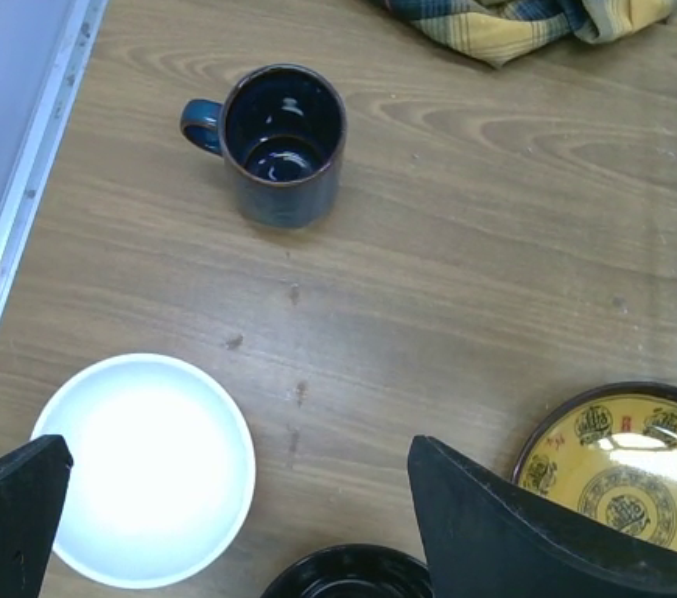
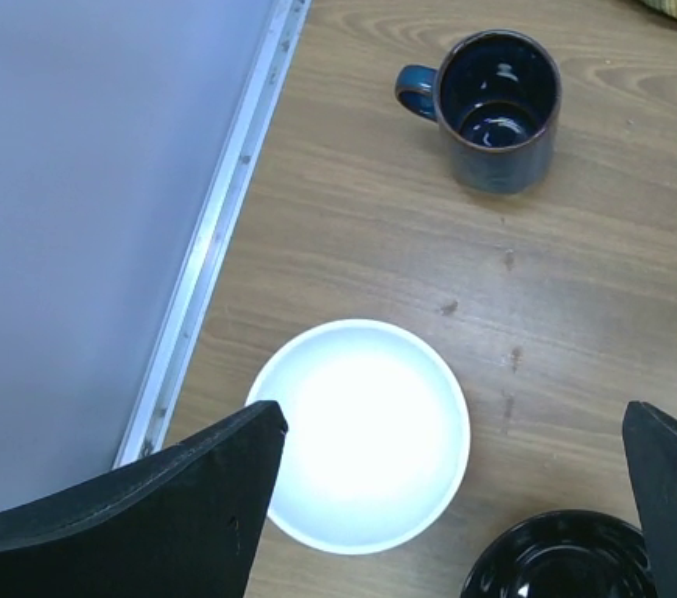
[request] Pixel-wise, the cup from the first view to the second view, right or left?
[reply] right
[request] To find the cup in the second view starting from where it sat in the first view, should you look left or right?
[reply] right
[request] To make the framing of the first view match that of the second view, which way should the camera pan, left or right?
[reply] left
